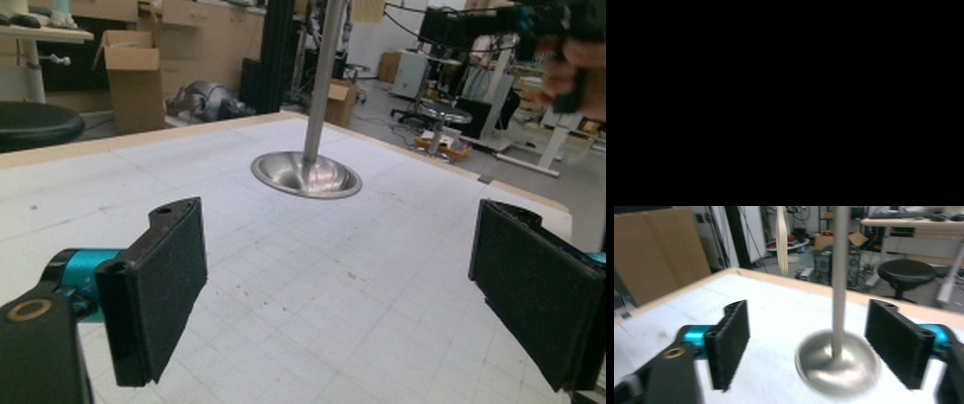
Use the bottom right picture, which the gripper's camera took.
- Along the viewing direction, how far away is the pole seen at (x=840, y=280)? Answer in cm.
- 23.7 centimeters
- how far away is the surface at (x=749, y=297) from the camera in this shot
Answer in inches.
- 21.9 inches
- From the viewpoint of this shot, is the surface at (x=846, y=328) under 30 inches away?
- Yes
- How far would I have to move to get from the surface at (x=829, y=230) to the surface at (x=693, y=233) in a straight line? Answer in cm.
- 219.3 centimeters
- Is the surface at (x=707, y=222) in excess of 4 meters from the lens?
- No
